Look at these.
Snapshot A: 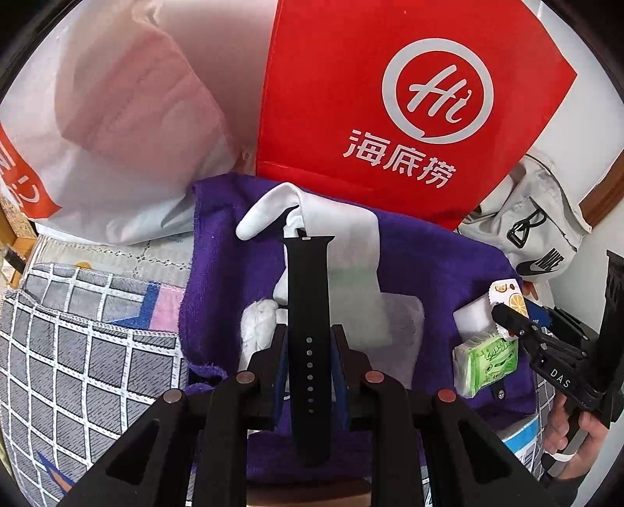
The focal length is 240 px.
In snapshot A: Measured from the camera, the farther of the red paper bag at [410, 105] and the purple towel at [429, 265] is the purple towel.
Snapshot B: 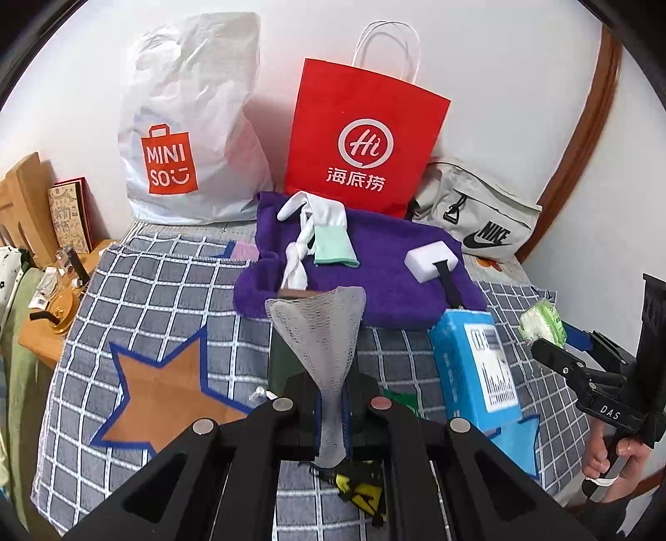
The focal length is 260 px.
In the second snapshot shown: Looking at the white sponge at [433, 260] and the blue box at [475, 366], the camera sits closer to the blue box.
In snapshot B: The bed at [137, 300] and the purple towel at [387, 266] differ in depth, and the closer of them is the bed.
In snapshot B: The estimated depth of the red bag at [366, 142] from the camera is 34 cm.
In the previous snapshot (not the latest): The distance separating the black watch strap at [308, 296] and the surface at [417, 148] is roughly 14 cm.
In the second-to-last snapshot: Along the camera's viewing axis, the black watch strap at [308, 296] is 12 cm out.
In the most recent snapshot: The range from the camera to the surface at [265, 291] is 28 cm.
